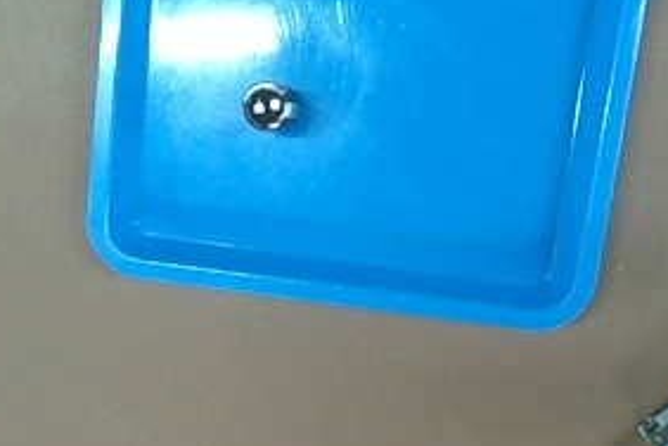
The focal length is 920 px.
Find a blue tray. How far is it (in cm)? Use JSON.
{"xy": [446, 34], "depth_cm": 59.6}
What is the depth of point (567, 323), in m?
0.601
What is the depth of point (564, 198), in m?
0.611
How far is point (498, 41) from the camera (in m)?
0.596
